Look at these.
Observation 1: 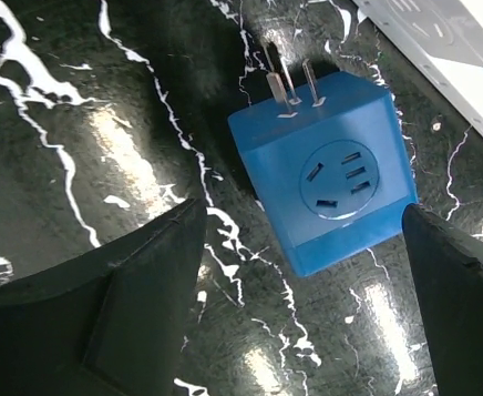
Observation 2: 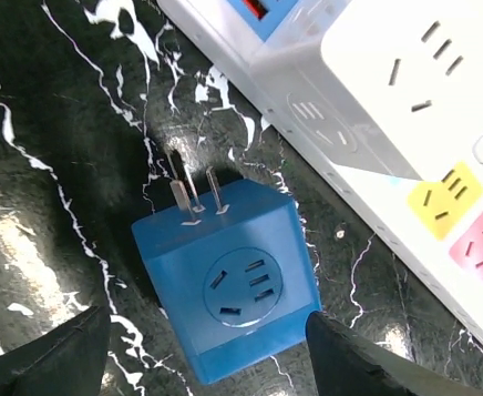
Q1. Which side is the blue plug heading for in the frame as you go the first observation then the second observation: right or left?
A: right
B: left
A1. B: left

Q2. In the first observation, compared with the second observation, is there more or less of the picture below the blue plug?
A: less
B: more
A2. B: more

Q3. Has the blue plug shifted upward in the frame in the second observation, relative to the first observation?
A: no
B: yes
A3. A: no

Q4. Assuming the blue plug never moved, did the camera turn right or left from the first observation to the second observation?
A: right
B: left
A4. A: right

